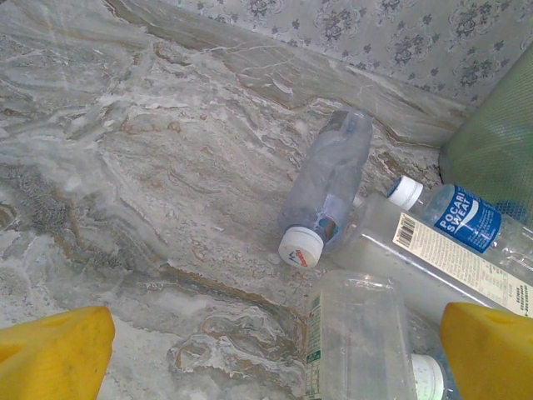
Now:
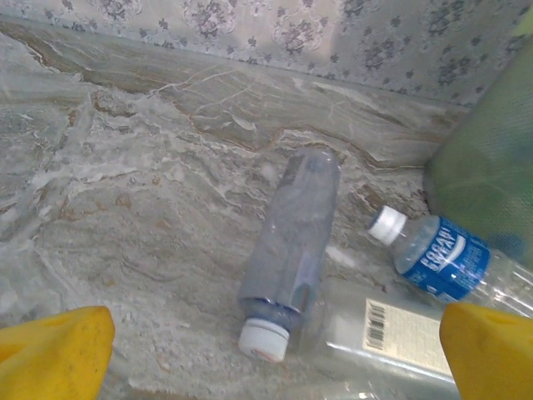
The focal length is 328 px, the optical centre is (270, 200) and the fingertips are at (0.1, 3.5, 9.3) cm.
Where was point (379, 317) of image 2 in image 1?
[410, 226]
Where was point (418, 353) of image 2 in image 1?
[439, 259]
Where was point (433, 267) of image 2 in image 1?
[450, 228]
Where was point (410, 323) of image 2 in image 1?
[435, 238]
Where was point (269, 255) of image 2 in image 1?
[313, 179]
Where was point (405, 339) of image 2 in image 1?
[429, 247]
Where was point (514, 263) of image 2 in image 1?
[522, 225]
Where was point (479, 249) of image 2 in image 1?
[491, 211]
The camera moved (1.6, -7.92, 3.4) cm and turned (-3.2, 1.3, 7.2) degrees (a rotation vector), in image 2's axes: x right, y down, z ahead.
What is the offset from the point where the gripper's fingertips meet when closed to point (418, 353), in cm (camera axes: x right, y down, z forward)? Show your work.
In image 1: (439, 259)
Lens distortion: small
Without the rotation = (439, 259) rotated by (3.2, -1.3, -7.2) degrees = (433, 219)
Parallax in y = 219 - 353 = -134 px
Pixels from centre = 219 - 200 = 19 px
Depth = (focal length * move down - pixels from centre * move ahead) / parallax = (328 * (-7.92) - 19 * 3.4) / (-134) = (-2597.76 - 64.6) / (-134) = -2662.36 / (-134) = 19.9 cm
Right of the camera: about 9.1 cm
Down from the camera: about 9.4 cm
From the fingertips = (right, down, depth) - fingertips = (9.1, 9.4, 19.9) - (0.1, 3.5, 9.3) = (9.0, 5.9, 10.6) cm
Between the fingers? no
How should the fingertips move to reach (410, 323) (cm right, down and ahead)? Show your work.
In image 1: (435, 238)
Lens distortion: small
Without the rotation = (435, 238) rotated by (3.2, -1.3, -7.2) degrees = (428, 199)
Parallax in y = 199 - 323 = -124 px
Pixels from centre = 199 - 200 = -1 px
Depth = (focal length * move down - pixels from centre * move ahead) / parallax = (328 * (-7.92) - (-1) * 3.4) / (-124) = (-2597.76 - (-3.4)) / (-124) = -2594.36 / (-124) = 20.9 cm
Right of the camera = (x - centre x) * depth / focal length = (410 - 270) * 20.9 / 328 = 8.9 cm
Down from the camera = (y - centre y) * depth / focal length = (323 - 200) * 20.9 / 328 = 7.8 cm
From the fingertips = (right, down, depth) - fingertips = (8.9, 7.8, 20.9) - (0.1, 3.5, 9.3) = (8.8, 4.3, 11.6) cm
Between the fingers? no
